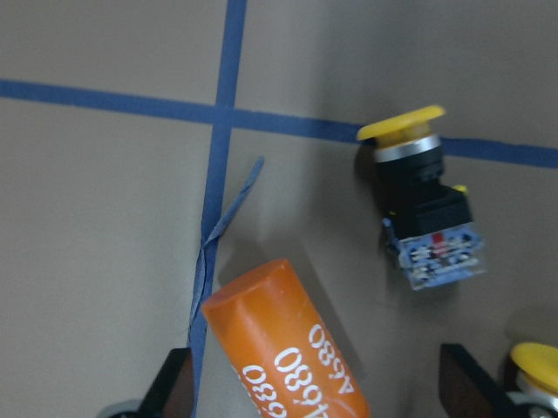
sensor-to-point (385, 215) distance: 0.21 metres.
viewer distance to point (426, 202): 0.17 metres.
point (152, 294)/point (443, 247) farther from lens: Point (152, 294).
depth at point (411, 386): 0.21 metres.
point (131, 180) distance to camera: 0.21 metres.
point (537, 125) depth estimate: 0.20 metres.
